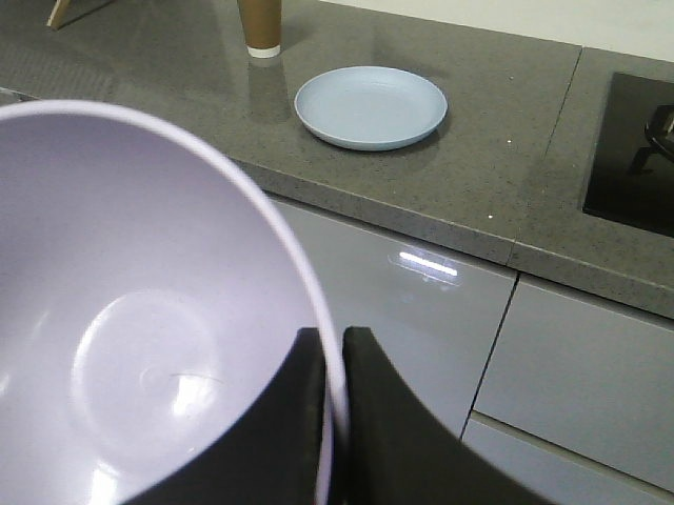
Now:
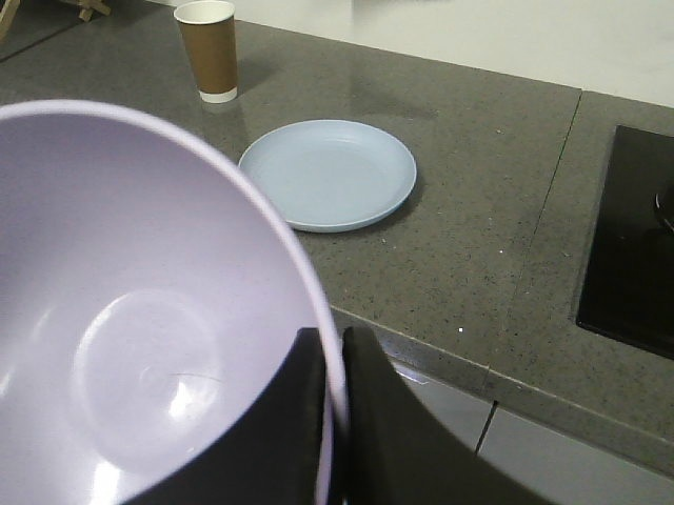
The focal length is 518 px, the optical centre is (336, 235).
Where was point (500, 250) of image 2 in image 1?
[519, 163]
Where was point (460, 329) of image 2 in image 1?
[490, 216]
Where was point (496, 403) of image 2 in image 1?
[519, 274]
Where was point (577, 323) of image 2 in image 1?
[583, 211]
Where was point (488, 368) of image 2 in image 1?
[514, 241]
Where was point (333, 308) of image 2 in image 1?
[386, 204]
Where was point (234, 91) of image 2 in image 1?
[278, 47]
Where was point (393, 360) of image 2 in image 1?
[435, 245]
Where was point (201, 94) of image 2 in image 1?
[250, 49]
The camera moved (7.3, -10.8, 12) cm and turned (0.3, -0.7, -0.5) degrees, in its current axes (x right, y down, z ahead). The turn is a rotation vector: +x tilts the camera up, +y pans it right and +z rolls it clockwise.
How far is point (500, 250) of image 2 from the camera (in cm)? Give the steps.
In image 1: (519, 163)
Lens distortion: small
With the camera's turn undone = (519, 163) rotated by (-0.3, 0.7, 0.5) degrees = (527, 167)
Disparity in y = 167 - 250 = -83 px
Pixels from centre = 167 - 235 = -68 px
Depth = (focal length × move down - pixels from centre × move ahead) / disparity = (518 × (-10.8) - (-68) × 12) / (-83) = (-5594.4 - (-816)) / (-83) = -4778.4 / (-83) = 57.6 cm
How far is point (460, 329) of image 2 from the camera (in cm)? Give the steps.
In image 1: (490, 216)
Lens distortion: small
With the camera's turn undone = (490, 216) rotated by (-0.3, 0.7, 0.5) degrees = (497, 220)
Disparity in y = 220 - 329 = -109 px
Pixels from centre = 220 - 235 = -15 px
Depth = (focal length × move down - pixels from centre × move ahead) / disparity = (518 × (-10.8) - (-15) × 12) / (-109) = (-5594.4 - (-180)) / (-109) = -5414.4 / (-109) = 49.7 cm
